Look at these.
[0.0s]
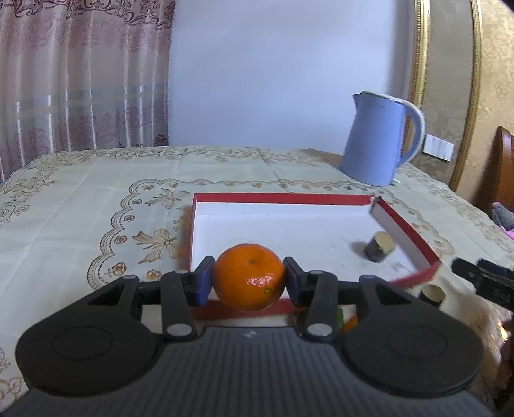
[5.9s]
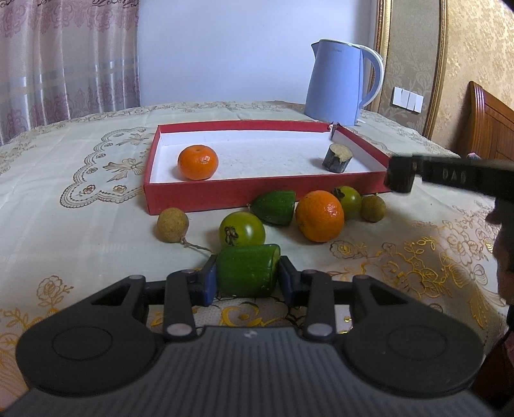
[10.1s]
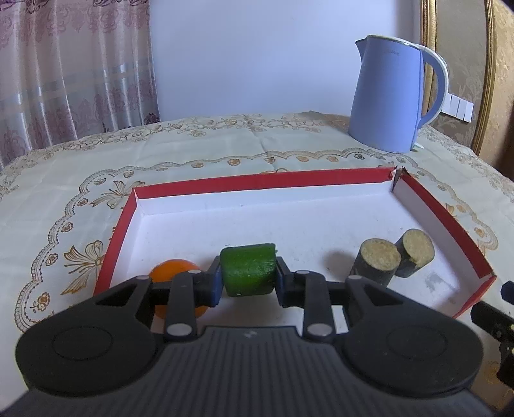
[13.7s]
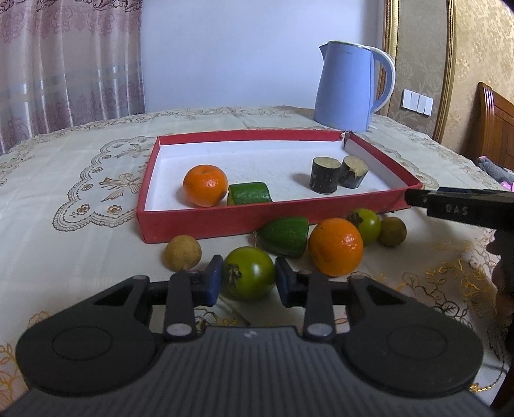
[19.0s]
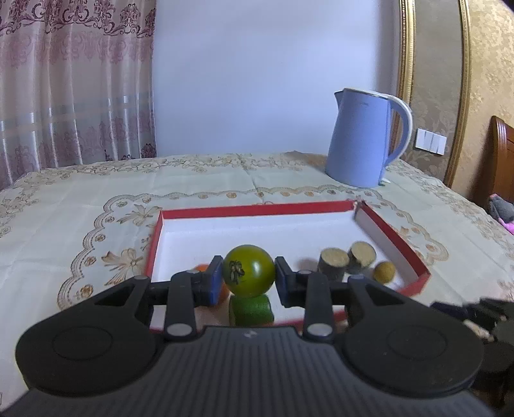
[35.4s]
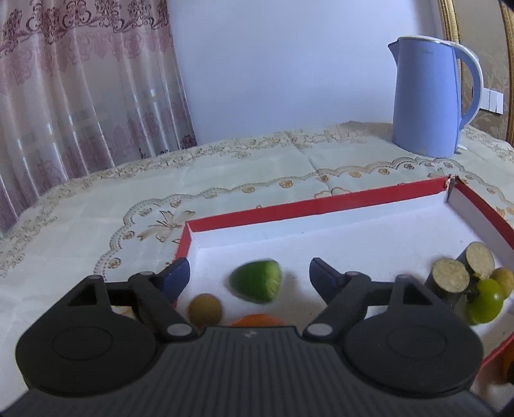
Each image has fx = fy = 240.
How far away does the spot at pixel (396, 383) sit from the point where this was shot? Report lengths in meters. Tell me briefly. Somewhere near 0.034 m.
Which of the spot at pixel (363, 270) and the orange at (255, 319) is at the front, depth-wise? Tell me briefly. The orange at (255, 319).
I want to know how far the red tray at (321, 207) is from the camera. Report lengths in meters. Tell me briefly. 0.225 m, roughly.
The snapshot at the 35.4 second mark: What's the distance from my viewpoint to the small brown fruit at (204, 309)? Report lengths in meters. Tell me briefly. Depth: 0.151 m.
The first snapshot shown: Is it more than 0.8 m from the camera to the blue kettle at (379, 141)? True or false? False
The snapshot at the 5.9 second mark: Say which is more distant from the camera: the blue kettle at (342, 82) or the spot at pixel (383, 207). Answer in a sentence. The blue kettle at (342, 82), it's more distant.
